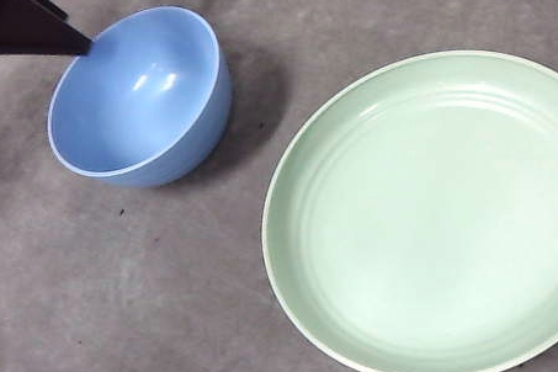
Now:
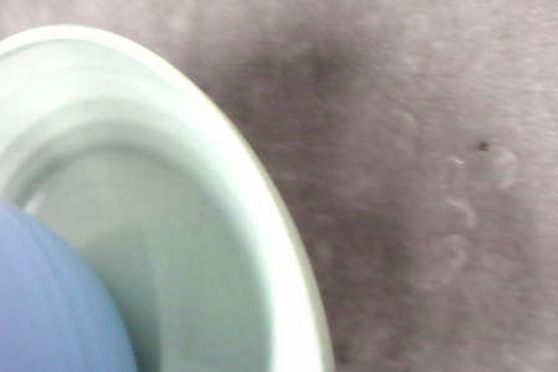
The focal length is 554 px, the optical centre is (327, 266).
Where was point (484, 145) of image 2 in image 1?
out of view
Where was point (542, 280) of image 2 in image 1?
out of view
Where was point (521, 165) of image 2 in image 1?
out of view
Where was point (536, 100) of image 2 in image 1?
out of view
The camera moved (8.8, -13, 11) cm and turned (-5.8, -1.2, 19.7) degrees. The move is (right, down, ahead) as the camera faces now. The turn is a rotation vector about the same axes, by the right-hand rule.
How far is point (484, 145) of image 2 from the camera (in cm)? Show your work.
Same point in image 1: out of view, so can't triangulate
Estimated depth: about 18.4 cm
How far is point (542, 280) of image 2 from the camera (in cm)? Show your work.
Same point in image 1: out of view, so can't triangulate
Estimated depth: about 17.0 cm
